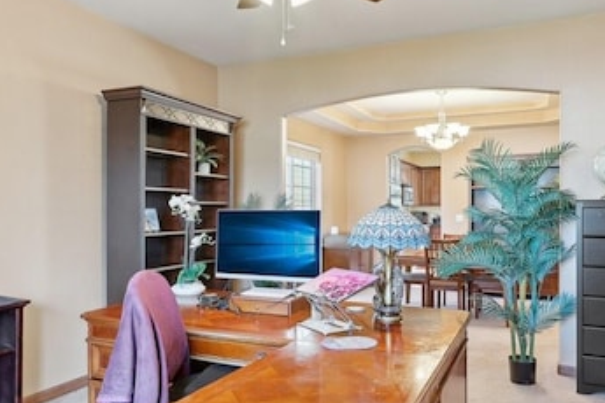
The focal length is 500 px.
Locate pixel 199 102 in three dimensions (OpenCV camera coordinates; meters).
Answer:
(-0.99, -0.94, 4.80)

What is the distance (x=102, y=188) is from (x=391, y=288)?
2543 mm

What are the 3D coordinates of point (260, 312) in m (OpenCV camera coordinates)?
(-0.19, 0.51, 2.29)

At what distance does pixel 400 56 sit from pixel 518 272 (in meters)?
2.04

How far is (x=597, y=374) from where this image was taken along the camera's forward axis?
340 centimetres

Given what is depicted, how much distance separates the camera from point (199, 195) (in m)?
4.71

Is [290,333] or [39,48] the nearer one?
[290,333]

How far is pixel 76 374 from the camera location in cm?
352

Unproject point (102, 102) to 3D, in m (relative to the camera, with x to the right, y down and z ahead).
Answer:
(-1.49, -0.74, 3.75)

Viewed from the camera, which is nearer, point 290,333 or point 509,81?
point 290,333

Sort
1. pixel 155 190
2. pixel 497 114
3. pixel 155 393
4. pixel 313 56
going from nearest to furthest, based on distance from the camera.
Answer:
pixel 155 393 → pixel 155 190 → pixel 313 56 → pixel 497 114

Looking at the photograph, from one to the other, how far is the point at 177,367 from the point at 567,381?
3032 millimetres

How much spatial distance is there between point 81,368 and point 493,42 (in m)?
4.00

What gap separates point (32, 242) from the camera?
127 inches

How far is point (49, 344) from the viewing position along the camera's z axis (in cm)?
335

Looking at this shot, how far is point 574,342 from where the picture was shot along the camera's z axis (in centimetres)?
378

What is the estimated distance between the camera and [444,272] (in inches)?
153

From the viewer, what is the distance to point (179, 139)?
14.0ft

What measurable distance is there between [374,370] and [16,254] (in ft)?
8.49

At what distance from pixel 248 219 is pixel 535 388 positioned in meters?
2.52

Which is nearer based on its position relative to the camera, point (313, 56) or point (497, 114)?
point (313, 56)

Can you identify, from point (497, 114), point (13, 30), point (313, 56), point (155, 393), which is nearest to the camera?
point (155, 393)

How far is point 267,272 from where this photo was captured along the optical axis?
93.6 inches
